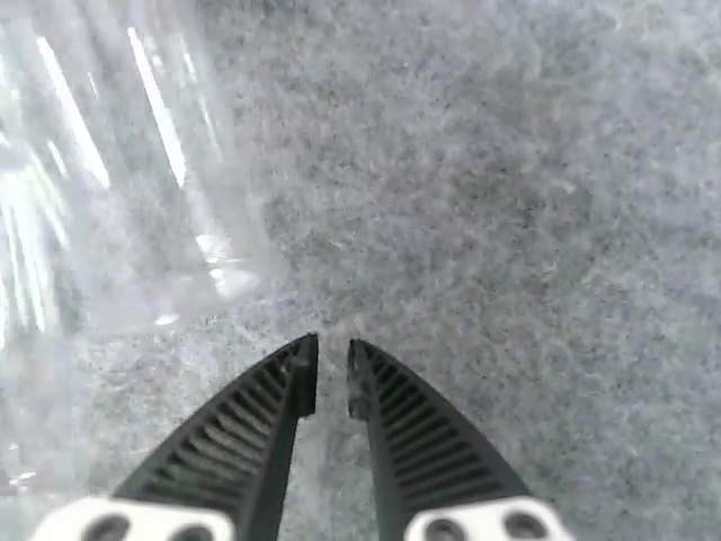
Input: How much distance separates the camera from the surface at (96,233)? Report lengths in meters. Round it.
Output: It's roughly 0.15 meters from the lens.
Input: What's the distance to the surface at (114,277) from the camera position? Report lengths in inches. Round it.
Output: 6 inches or so.
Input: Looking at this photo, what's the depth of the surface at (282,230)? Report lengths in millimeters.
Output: I'd say 150 millimeters.
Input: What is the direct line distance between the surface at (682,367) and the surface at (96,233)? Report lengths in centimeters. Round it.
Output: Roughly 18 centimeters in a straight line.
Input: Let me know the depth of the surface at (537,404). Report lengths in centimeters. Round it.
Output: The surface at (537,404) sits about 14 centimeters away.
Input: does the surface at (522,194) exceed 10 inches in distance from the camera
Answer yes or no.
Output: No.
